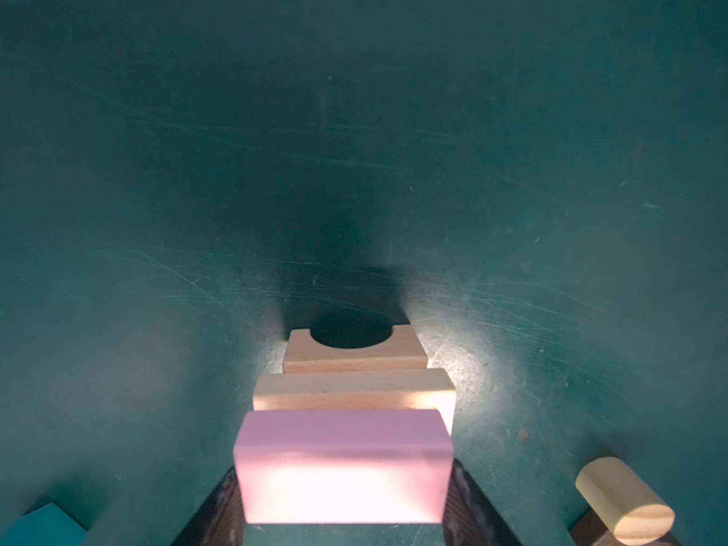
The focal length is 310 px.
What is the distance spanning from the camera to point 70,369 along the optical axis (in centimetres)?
13.8

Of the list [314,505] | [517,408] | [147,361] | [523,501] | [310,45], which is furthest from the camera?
[523,501]

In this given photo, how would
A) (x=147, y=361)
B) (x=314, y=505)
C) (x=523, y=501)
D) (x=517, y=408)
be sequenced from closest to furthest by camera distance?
(x=314, y=505) → (x=147, y=361) → (x=517, y=408) → (x=523, y=501)

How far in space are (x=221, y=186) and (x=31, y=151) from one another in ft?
0.238

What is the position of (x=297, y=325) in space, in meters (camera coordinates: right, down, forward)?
(-0.033, 0.025, 0.144)

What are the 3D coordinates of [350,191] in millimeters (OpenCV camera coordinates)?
(-6, -31, 130)

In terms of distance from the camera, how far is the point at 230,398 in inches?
5.98

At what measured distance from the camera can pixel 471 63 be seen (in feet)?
0.401

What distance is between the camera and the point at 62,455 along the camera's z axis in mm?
152

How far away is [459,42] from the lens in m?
0.120

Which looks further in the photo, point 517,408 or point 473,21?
point 517,408

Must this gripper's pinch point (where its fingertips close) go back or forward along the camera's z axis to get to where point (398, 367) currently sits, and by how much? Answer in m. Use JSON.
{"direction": "forward", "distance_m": 0.034}

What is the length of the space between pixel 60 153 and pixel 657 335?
0.280 meters

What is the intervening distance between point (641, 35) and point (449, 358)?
0.135 metres

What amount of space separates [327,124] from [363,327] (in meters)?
0.084

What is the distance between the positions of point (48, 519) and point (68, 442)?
0.058 m

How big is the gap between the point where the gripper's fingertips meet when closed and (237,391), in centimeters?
8.6

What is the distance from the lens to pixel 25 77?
107mm

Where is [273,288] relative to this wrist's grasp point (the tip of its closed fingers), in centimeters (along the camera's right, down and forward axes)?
(-3.4, -5.2, 4.9)

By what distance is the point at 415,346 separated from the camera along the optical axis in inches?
5.11

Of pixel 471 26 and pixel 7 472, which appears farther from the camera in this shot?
pixel 7 472

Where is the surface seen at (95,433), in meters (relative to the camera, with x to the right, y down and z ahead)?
(-0.150, 0.083, 0.150)

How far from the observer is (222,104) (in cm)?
11.6

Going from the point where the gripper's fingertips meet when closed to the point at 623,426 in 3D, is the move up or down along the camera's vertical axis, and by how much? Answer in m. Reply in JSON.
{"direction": "down", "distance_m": 0.023}

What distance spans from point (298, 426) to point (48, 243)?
0.444ft

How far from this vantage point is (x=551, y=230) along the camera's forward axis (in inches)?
5.65

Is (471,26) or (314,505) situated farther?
(471,26)
